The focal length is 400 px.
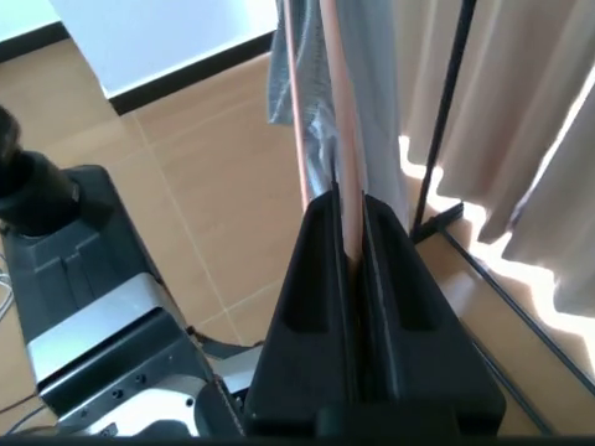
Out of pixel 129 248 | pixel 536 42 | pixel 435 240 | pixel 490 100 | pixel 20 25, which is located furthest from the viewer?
pixel 20 25

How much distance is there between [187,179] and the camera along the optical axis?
151.7 centimetres

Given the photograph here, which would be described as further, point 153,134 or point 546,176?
point 153,134

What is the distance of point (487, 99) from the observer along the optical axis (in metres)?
0.875

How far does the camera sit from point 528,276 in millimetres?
1085

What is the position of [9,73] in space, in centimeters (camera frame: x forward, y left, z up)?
(209.9, 145.8, 75.7)

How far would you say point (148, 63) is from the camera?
69.01 inches

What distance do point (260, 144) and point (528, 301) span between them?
3.393 feet

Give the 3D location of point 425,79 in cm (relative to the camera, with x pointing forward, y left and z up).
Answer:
(100.0, -32.3, 36.1)

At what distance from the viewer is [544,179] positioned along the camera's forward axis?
881 millimetres

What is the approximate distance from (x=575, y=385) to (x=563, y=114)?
650mm

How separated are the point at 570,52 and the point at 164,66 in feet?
5.254

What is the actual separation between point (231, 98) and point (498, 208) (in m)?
1.144

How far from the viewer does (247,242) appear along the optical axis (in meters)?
1.321

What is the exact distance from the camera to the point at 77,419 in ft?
1.319

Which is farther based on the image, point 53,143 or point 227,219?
point 53,143

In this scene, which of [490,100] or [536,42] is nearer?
[536,42]

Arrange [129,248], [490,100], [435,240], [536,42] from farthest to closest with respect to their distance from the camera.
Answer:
[435,240], [490,100], [536,42], [129,248]

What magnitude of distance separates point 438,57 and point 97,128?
1.434m

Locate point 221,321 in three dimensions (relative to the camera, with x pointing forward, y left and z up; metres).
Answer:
(1.199, 0.223, -0.290)

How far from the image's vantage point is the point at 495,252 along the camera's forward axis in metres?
1.141

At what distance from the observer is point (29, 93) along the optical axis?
1.974 meters

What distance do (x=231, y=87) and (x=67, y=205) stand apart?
4.490 ft
